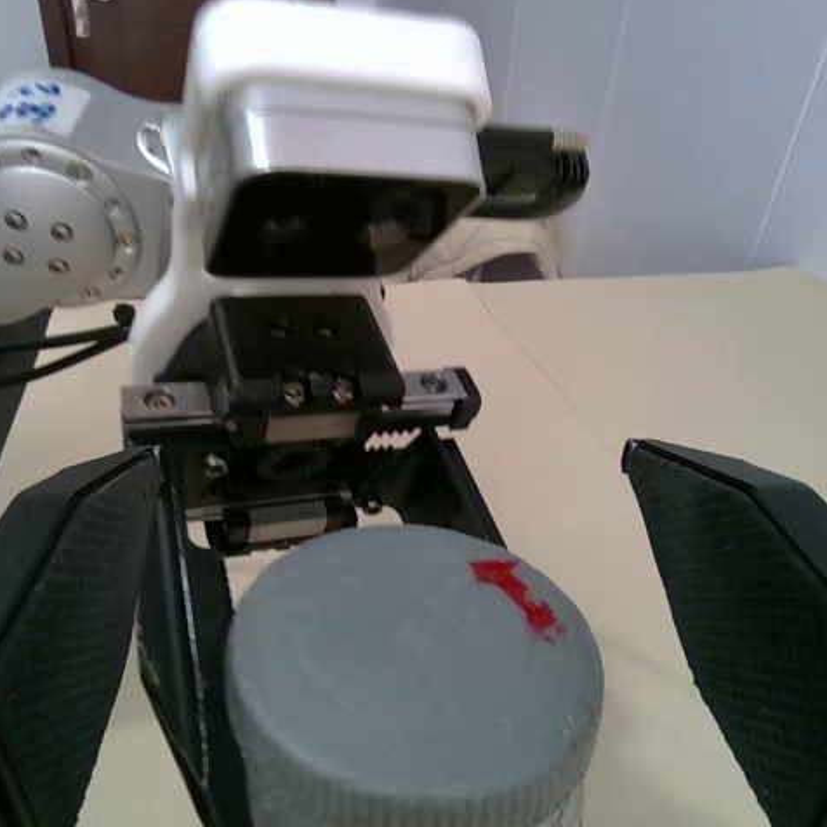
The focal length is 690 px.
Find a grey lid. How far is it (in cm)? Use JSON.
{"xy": [398, 695], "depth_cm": 7.1}
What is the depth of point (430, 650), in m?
0.077
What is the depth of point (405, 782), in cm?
6.4
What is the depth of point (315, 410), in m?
0.132
